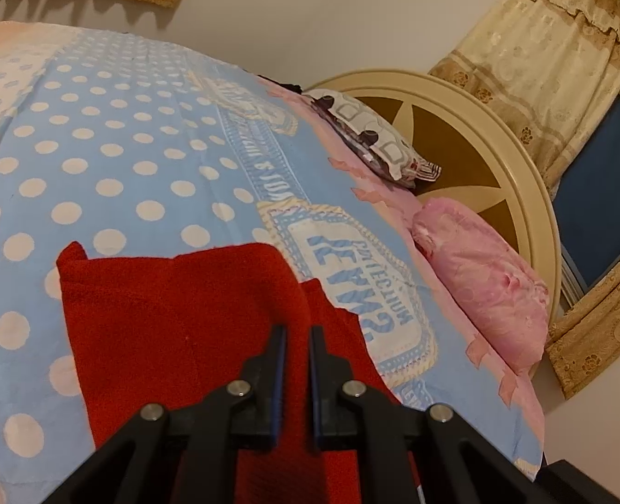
The surface at (473, 54) and the surface at (495, 357): which of them is farther from the lens?
the surface at (473, 54)
Camera-to-surface at (184, 39) range?
approximately 129.2 cm
What's the straight distance from the surface at (272, 93) over to the surface at (322, 426)?
approximately 107.3 cm
Need to know the nearer one: the surface at (122, 347) or the surface at (378, 283).
the surface at (122, 347)
I'm wondering how far the surface at (184, 39) is from the surface at (495, 357).
approximately 217.0 cm
